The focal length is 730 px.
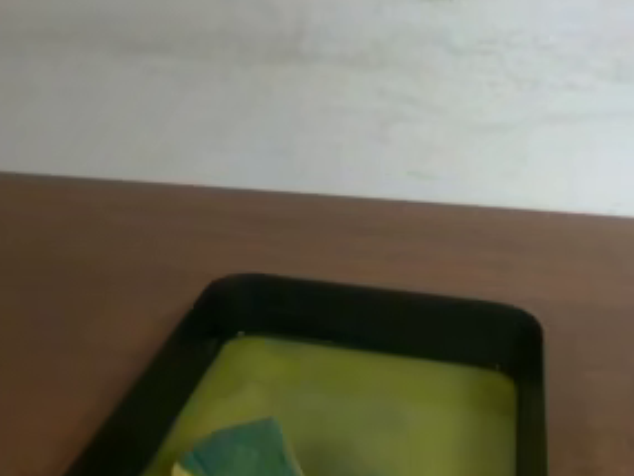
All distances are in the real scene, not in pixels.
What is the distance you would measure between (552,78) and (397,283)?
207mm

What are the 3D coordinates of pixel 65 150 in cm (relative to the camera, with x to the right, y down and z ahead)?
(-22.9, -7.9, 67.1)

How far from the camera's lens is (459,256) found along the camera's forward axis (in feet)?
1.749

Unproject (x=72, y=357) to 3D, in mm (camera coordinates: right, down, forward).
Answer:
(-143, 70, 424)

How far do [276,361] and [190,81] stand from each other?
0.983 ft

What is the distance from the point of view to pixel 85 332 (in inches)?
17.65

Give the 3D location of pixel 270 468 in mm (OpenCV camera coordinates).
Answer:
(-20, 97, 300)

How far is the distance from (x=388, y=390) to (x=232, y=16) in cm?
34.2

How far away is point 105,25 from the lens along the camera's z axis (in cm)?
61.2

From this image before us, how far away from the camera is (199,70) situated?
61.2cm

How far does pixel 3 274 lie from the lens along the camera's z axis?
514mm

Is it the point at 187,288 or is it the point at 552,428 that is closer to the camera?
the point at 552,428

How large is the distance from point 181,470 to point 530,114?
0.405 m

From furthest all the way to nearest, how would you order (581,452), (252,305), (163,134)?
1. (163,134)
2. (252,305)
3. (581,452)

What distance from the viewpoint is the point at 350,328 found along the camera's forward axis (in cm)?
42.2

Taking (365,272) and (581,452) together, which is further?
(365,272)

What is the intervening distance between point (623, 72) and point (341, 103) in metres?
0.219

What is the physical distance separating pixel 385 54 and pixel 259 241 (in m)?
0.177

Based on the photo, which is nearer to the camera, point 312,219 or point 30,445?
point 30,445

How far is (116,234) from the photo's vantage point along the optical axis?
0.572m

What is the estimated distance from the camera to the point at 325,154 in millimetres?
622

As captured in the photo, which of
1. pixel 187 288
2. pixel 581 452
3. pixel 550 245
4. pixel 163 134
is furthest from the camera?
pixel 163 134

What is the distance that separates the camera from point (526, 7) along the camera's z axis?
1.772 ft
